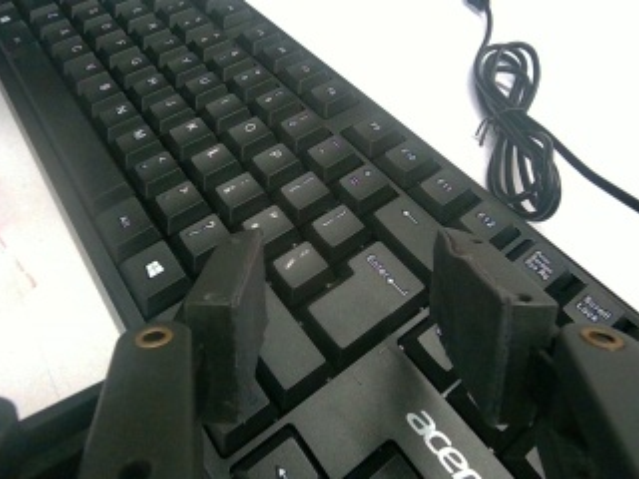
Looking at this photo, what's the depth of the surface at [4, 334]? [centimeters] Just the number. 14
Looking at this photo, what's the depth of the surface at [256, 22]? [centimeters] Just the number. 22
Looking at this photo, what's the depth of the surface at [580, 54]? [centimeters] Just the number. 25
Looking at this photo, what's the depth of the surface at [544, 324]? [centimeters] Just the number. 7
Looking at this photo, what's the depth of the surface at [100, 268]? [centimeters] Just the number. 14
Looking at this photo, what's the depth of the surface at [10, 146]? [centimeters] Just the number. 19
